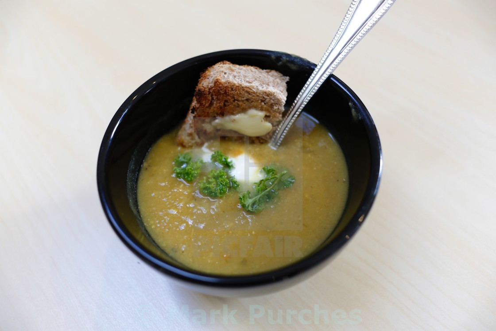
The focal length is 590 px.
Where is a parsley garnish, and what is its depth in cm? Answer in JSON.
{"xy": [265, 189], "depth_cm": 30.9}
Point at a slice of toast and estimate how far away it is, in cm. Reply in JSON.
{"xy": [232, 100], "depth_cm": 32.5}
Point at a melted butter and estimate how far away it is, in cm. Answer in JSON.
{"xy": [245, 123], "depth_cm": 33.3}
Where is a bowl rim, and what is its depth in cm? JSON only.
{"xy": [237, 278], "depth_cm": 25.2}
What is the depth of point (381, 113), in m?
0.362
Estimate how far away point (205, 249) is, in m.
0.295
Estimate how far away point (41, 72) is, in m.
0.390
